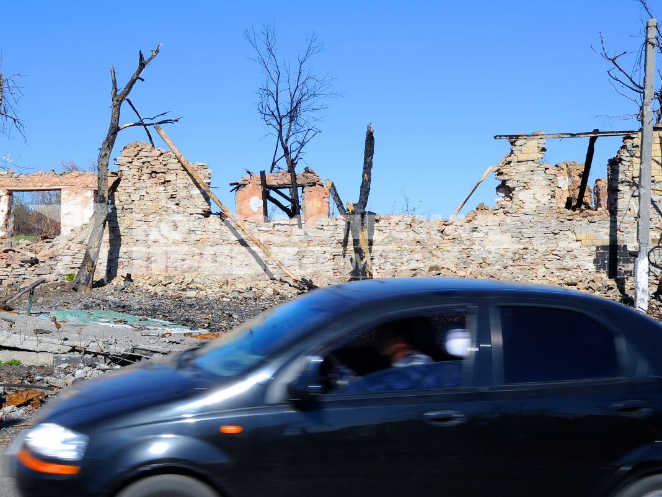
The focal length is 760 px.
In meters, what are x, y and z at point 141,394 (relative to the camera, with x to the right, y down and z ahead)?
(-1.00, 0.77, 3.95)

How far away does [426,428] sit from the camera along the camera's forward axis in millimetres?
3920

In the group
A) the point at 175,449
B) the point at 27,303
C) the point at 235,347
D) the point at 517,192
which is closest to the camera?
the point at 175,449

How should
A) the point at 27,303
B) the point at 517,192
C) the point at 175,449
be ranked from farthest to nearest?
the point at 517,192
the point at 27,303
the point at 175,449

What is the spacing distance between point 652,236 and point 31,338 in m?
15.5

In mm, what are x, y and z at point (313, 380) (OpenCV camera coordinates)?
(-92, 677, 3906)

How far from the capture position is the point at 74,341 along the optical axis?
1059 cm

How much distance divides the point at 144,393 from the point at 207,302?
1497 centimetres

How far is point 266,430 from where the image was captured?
3.77 m

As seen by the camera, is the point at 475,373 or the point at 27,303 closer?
the point at 475,373

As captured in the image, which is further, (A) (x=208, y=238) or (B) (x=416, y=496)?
(A) (x=208, y=238)

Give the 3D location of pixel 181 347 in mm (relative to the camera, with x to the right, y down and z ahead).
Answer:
(-2118, 1399, 10620)

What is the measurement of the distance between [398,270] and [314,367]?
16413 mm

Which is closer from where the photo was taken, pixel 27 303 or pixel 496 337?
pixel 496 337

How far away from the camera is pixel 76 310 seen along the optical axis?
15414mm

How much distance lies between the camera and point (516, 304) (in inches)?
170

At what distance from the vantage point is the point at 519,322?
4.26m

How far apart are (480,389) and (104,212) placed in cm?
1762

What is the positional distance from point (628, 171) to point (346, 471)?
1770 cm

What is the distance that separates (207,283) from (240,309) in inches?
111

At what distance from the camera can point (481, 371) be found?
409 cm

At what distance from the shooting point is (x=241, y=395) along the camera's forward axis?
382 centimetres

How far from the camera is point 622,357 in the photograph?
14.1ft
